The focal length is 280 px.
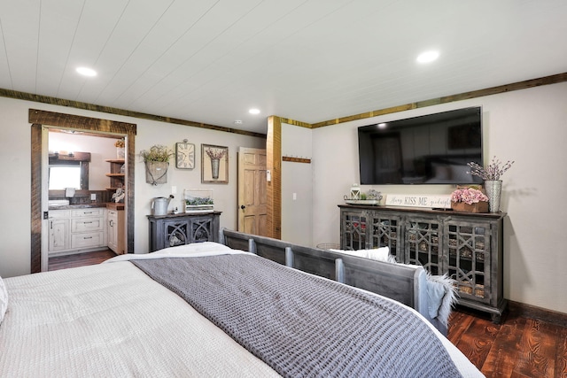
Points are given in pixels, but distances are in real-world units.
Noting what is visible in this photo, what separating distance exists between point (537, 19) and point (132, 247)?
4642mm

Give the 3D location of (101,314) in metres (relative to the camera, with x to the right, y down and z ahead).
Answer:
(-0.76, 0.53, 1.16)

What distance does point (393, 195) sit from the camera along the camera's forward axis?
3.74m

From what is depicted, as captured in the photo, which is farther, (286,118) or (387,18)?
(286,118)

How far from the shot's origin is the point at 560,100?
2658 millimetres

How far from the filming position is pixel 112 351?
0.90 m

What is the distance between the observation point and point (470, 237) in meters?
2.76

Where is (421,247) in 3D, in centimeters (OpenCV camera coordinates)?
(155, 66, 313)

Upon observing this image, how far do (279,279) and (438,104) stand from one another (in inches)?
121

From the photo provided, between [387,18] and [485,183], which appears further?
[485,183]

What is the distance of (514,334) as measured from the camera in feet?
8.20

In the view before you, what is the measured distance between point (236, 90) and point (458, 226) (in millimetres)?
2732

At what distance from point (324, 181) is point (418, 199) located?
1.53 meters

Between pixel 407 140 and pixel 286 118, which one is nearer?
pixel 407 140

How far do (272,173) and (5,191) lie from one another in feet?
10.1

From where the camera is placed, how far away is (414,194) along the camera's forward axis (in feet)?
11.9

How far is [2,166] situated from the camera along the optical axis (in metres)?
3.07

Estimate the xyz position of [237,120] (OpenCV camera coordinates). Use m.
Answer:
(-0.72, -1.08, 4.39)

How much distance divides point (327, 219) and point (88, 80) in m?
3.57

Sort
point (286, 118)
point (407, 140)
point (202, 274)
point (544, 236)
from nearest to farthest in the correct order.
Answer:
point (202, 274)
point (544, 236)
point (407, 140)
point (286, 118)

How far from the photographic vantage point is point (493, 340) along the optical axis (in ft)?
7.87

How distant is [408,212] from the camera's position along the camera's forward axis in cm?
319

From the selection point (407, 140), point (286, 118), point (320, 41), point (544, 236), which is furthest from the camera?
point (286, 118)
